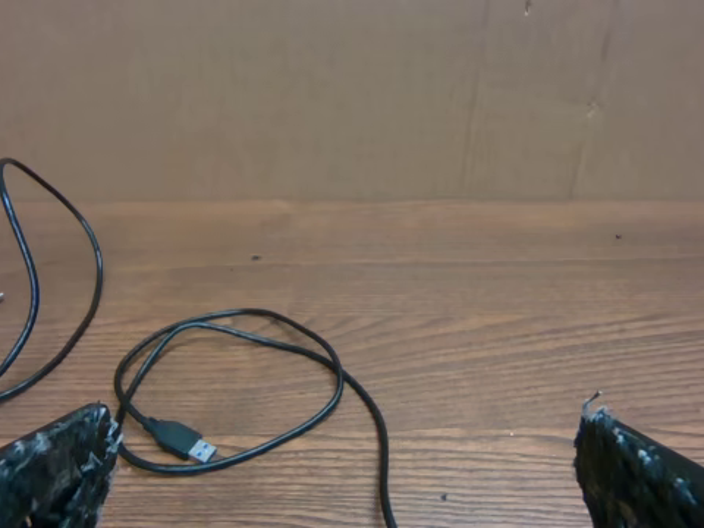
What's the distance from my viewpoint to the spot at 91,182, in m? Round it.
0.61 m
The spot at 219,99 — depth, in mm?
562 mm
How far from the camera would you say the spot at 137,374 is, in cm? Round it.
34 cm
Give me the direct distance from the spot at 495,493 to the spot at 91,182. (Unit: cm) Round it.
58 cm
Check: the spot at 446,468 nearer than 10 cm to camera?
no
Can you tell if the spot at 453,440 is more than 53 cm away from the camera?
no
